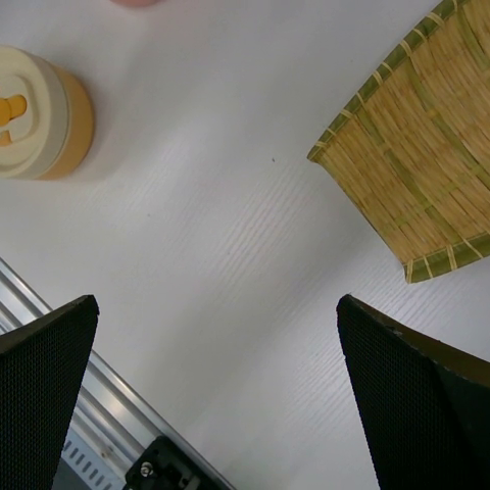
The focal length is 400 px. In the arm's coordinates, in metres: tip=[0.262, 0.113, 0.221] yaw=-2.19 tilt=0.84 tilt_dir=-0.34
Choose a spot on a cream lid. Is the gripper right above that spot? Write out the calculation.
Cream lid: pixel (10, 109)
Where the gripper would land: (288, 255)
Error right in the image ~ -0.238 m
Error up in the image ~ 0.126 m
Image right, in the arm's axes = (cos(yaw), sin(yaw)) = (cos(-2.19), sin(-2.19)) = (-0.580, -0.814)
Image up, in the arm's axes = (-sin(yaw), cos(yaw)) = (0.814, -0.580)
Move = error right * image right + error up * image up = -0.238 * (-0.580, -0.814) + 0.126 * (0.814, -0.580) = (0.241, 0.121) m
Goal = tip + move = (0.262, 0.113) + (0.241, 0.121) = (0.503, 0.234) m
Distance to move = sqrt(0.241**2 + 0.121**2) = 0.270 m
Lined up (within 0.02 m)? 0.270 >= 0.02, so no
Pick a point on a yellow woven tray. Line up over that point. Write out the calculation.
Yellow woven tray: pixel (439, 148)
Where the gripper would land: (288, 255)
Error right in the image ~ 0.113 m
Error up in the image ~ 0.085 m
Image right, in the arm's axes = (cos(yaw), sin(yaw)) = (cos(-2.19), sin(-2.19)) = (-0.580, -0.814)
Image up, in the arm's axes = (-sin(yaw), cos(yaw)) = (0.814, -0.580)
Move = error right * image right + error up * image up = 0.113 * (-0.580, -0.814) + 0.085 * (0.814, -0.580) = (0.004, -0.141) m
Goal = tip + move = (0.262, 0.113) + (0.004, -0.141) = (0.266, -0.028) m
Distance to move = sqrt(0.004**2 + (-0.141)**2) = 0.141 m
Already lined up (within 0.02 m)? 0.141 >= 0.02, so no
